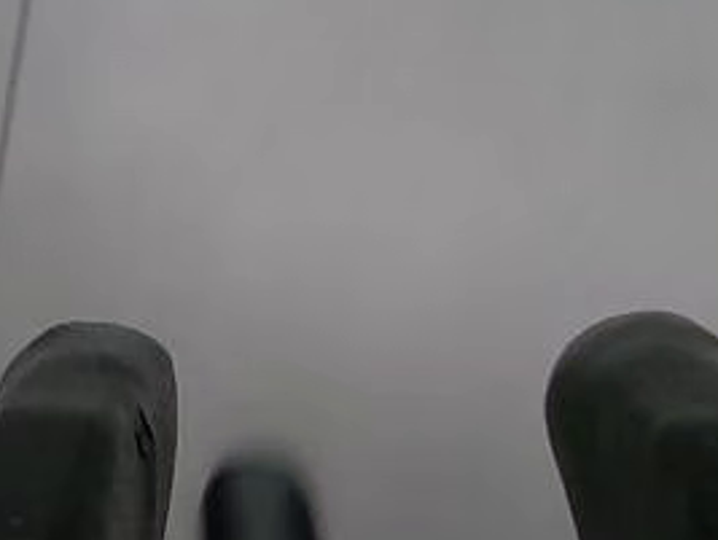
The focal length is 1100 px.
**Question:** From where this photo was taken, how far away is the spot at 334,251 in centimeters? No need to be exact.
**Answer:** 66

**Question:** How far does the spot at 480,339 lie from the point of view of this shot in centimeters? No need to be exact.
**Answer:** 67

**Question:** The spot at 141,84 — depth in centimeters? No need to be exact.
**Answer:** 64

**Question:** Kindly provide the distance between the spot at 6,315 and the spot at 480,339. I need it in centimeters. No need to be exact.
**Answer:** 28

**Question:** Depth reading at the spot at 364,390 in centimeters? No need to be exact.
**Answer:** 66

